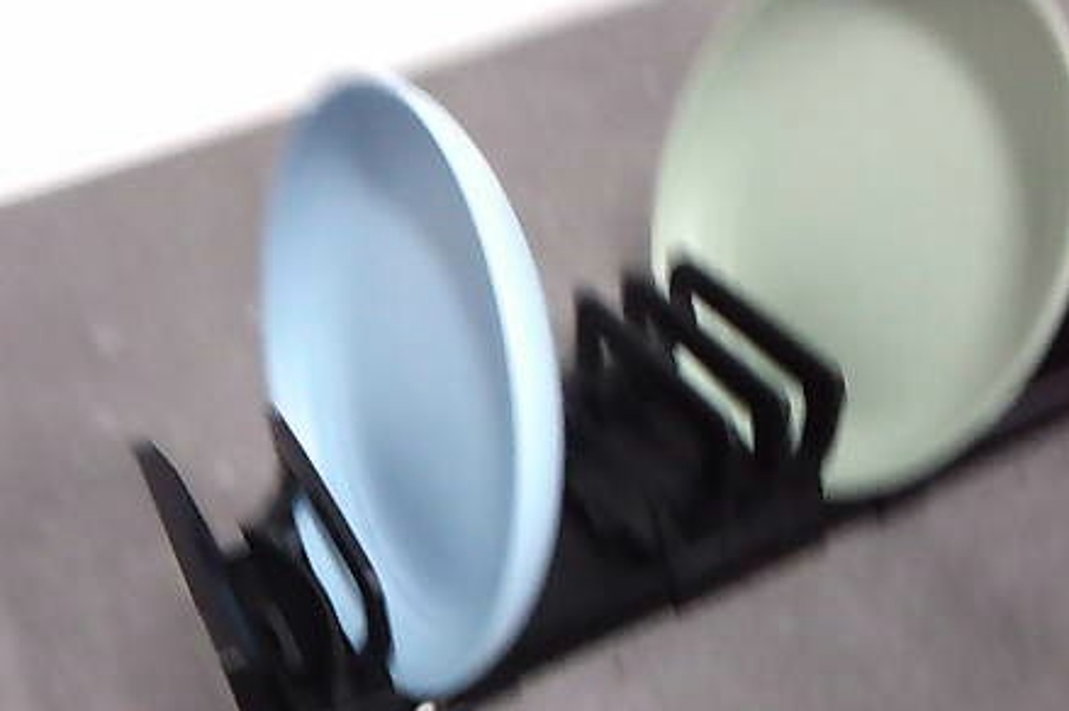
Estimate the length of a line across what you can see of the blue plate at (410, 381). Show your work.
True size ≈ 19.3 cm
Edge pixels: (341, 87), (486, 668)
Size in the image = √((486 − 341)² + (668 − 87)²) = 599 px
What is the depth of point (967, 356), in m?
0.40
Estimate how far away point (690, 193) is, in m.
0.49
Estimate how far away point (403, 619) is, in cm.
39.8
